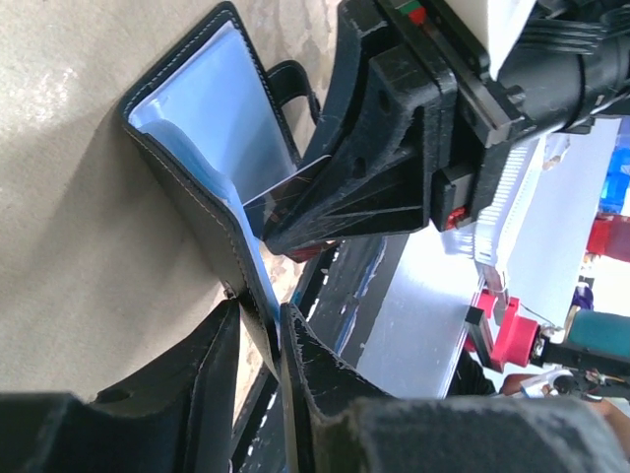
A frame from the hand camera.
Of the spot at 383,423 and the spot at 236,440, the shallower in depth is the spot at 383,423.
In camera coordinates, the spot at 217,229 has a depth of 12.6cm.
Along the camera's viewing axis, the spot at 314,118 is 25.4cm out.
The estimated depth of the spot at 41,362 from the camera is 14.6cm.
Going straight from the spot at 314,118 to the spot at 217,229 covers 14.8cm.
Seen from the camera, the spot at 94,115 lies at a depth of 14.4cm.
